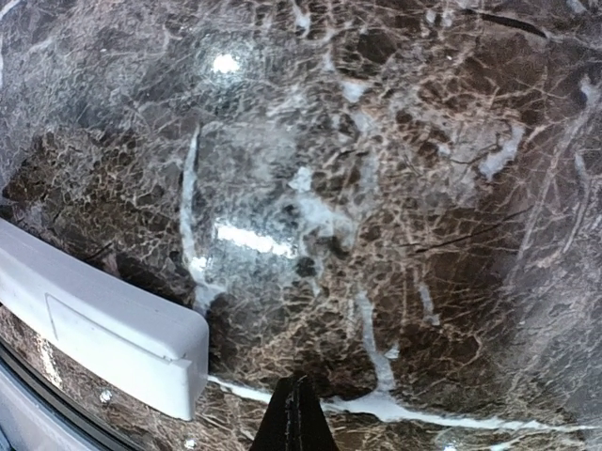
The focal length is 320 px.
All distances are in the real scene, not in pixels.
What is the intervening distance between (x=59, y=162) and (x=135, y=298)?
0.061 metres

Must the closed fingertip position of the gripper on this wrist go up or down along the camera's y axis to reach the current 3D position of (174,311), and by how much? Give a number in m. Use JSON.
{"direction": "up", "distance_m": 0.026}

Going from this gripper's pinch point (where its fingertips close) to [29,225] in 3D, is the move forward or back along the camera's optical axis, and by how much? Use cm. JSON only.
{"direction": "forward", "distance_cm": 2.1}

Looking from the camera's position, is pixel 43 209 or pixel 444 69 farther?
pixel 43 209

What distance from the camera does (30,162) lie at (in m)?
0.104

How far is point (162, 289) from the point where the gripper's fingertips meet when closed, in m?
0.054

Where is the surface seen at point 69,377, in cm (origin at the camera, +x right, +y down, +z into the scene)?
(-13.4, 9.1, 14.7)

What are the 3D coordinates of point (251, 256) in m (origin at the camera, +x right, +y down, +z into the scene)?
(-0.011, 0.008, 0.087)

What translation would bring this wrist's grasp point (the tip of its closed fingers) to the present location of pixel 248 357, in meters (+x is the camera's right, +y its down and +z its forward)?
(-0.014, -0.009, 0.005)

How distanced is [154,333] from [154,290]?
22 mm

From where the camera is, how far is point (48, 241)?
0.371 ft

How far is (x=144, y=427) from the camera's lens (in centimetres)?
13.7

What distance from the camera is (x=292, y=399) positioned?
0.253 ft

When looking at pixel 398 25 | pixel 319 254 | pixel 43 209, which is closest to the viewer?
pixel 398 25

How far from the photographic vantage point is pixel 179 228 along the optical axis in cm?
9.1

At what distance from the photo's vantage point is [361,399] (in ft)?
0.303

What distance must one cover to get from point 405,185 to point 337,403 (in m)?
0.074

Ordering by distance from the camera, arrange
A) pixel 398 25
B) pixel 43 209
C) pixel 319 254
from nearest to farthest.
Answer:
pixel 398 25, pixel 319 254, pixel 43 209

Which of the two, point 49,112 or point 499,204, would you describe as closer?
point 499,204

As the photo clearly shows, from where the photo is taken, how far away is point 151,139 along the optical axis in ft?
0.278

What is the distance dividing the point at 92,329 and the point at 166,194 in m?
0.050

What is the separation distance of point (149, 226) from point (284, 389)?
0.207ft

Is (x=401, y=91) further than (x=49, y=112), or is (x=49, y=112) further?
(x=49, y=112)

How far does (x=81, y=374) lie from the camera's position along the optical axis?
0.458 feet

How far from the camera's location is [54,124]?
94 mm

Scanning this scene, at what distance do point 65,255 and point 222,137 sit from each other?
8.2 centimetres

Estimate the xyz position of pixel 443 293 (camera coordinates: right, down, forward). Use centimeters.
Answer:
(3.9, 1.7, 7.6)
